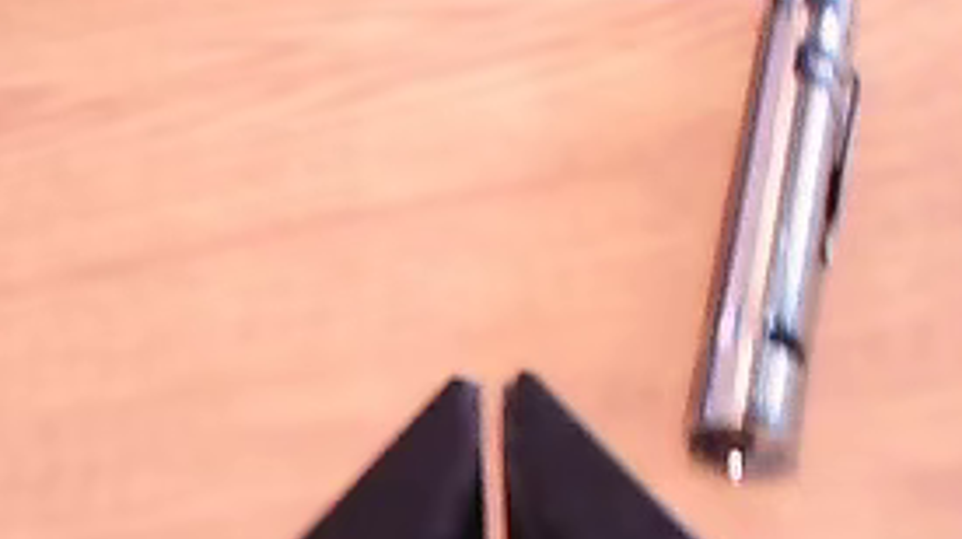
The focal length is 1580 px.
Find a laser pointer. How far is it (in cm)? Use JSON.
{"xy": [781, 204], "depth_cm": 25.6}
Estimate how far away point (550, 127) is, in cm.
29.6
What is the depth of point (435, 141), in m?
0.298
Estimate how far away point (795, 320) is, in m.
0.243
